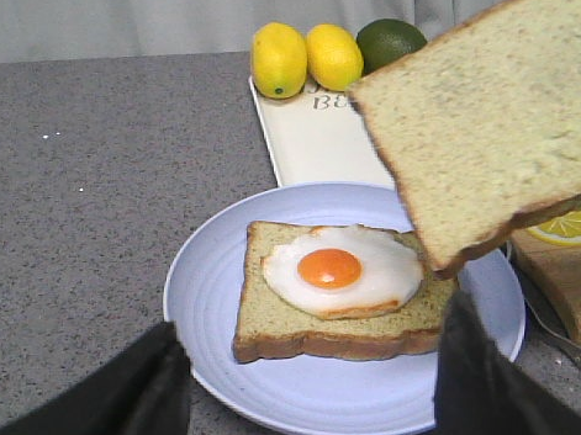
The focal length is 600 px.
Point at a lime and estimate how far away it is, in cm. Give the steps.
Pixel: (389, 38)
Endpoints: (361, 51), (415, 26)
Apparent size = √((415 - 361)² + (51 - 26)²) = 60 px
True size ≈ 6.3 cm
Distance = focal length × true size / apparent size = 600 × 6.3 / 60 = 63.0 cm
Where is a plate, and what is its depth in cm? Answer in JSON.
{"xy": [317, 398], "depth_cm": 35.0}
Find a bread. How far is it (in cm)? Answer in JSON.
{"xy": [503, 127], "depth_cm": 27.7}
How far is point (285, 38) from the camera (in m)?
0.619
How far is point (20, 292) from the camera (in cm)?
41.7
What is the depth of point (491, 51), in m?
0.292
